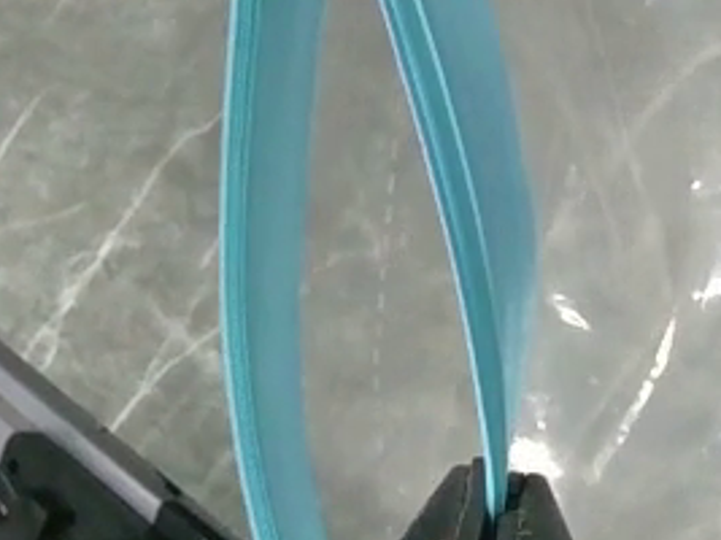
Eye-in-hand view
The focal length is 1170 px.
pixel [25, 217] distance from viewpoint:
52.3 cm
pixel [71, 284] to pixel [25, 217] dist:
4.3 cm
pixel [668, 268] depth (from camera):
33.4 cm
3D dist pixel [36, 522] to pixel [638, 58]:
29.5 cm
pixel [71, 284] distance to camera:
50.1 cm
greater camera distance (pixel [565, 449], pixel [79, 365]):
pixel [79, 365]
